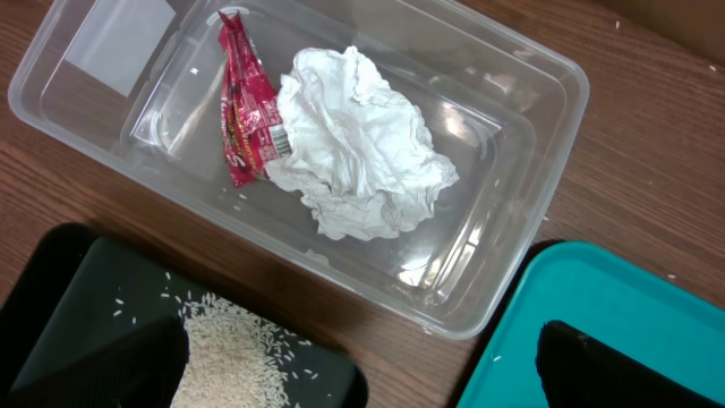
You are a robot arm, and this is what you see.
Prompt: How far must the arm move sideways so the gripper is aligned with the red wrapper at pixel 253,129? Roughly is fine.
Response: Left 9cm.

Prompt: how far is the red wrapper at pixel 253,129 in front of gripper along the direction its pointing
Roughly is fine.
Response: 22cm.

